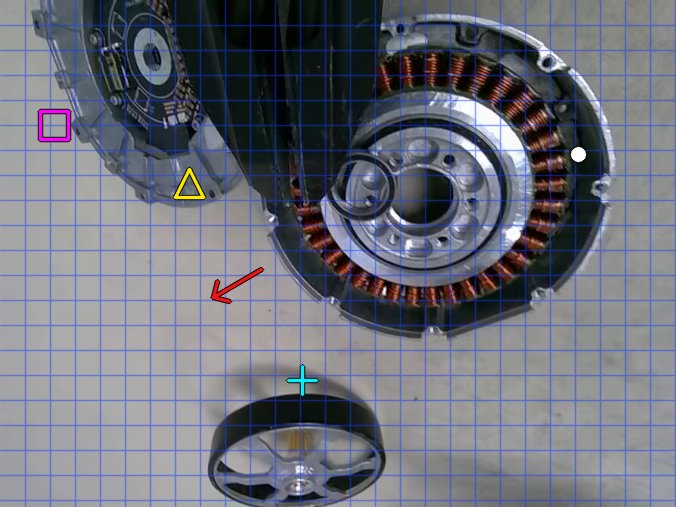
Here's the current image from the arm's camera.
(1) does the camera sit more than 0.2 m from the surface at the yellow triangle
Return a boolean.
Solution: False
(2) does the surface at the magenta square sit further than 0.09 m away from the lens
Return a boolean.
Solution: True
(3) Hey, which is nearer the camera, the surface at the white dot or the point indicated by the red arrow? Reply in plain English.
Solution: The surface at the white dot is closest.
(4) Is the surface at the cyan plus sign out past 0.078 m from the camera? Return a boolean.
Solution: True
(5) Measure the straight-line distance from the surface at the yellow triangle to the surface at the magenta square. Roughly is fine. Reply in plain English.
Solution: roughly 0.05 m
